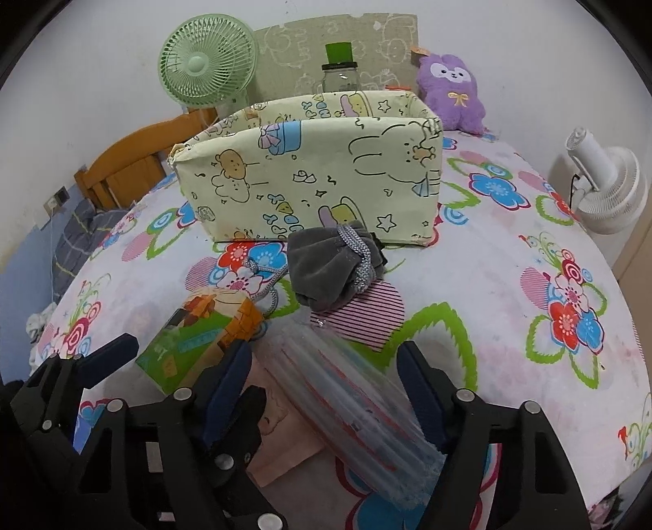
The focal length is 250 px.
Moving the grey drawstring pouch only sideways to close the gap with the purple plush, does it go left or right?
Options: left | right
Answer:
right
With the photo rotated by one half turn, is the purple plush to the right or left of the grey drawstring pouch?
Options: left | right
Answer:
left
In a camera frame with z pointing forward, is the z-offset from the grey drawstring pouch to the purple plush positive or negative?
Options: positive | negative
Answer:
positive
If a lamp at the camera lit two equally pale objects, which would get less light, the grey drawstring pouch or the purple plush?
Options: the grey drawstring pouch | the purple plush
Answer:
the purple plush
